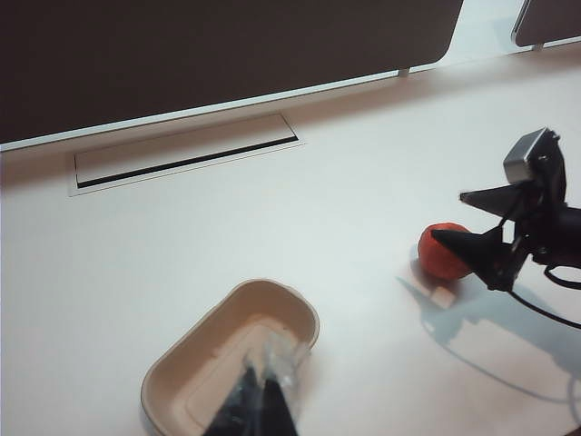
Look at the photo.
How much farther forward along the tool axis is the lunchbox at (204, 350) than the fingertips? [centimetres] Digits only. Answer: 26.3
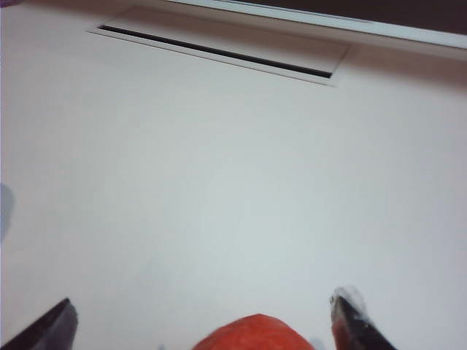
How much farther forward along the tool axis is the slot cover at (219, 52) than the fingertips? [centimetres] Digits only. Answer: 43.8
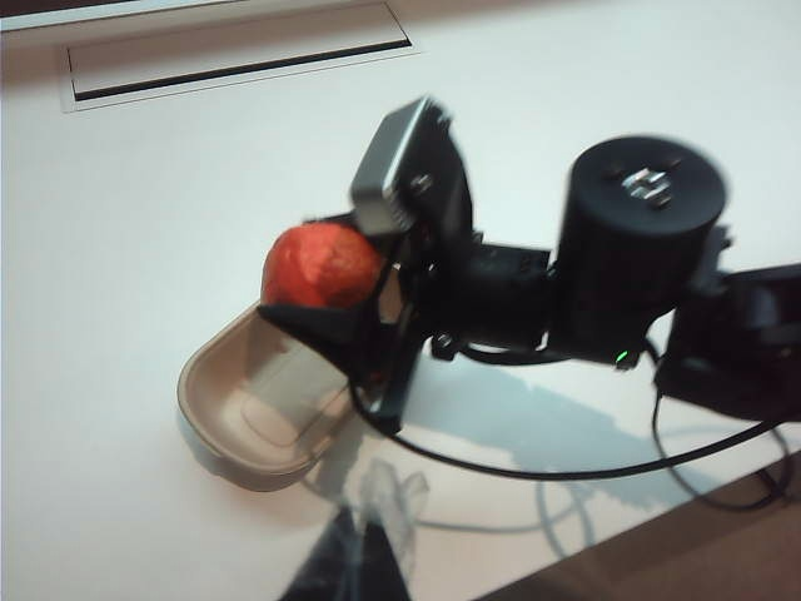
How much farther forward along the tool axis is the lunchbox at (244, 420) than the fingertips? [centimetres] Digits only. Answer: 25.8
